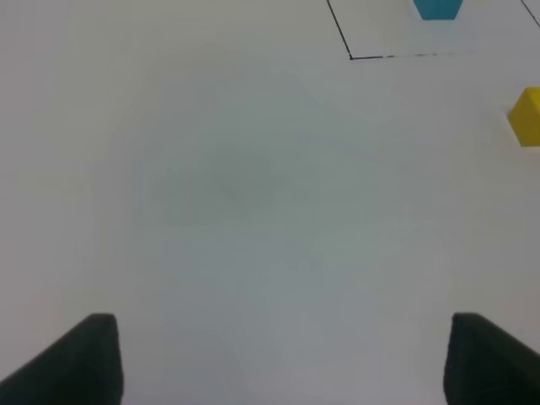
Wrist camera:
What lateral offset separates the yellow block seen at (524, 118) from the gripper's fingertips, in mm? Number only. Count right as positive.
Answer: 226
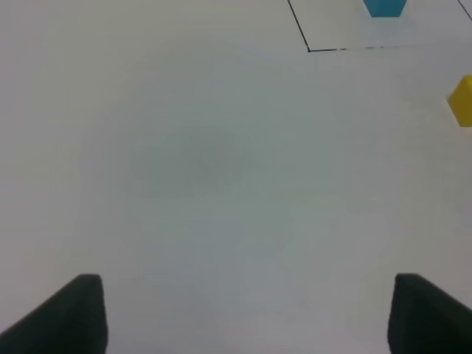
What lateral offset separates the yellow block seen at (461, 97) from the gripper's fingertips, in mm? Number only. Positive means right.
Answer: 228
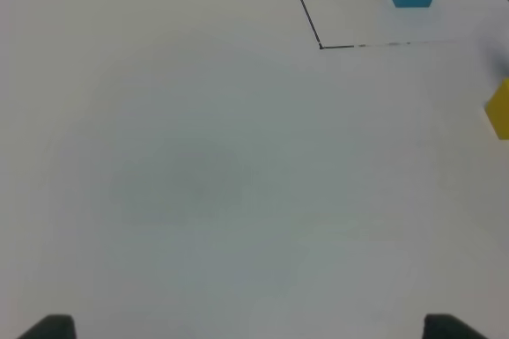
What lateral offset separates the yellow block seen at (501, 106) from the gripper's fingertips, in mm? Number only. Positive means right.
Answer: 228
